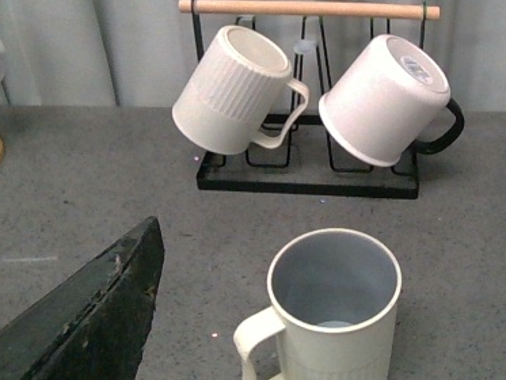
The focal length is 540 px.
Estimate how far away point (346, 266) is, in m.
0.380
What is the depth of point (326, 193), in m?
0.545
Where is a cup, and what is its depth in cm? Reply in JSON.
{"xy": [394, 88], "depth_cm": 44.9}
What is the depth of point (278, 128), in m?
0.589
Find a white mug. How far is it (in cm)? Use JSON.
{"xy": [334, 282], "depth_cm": 39.0}
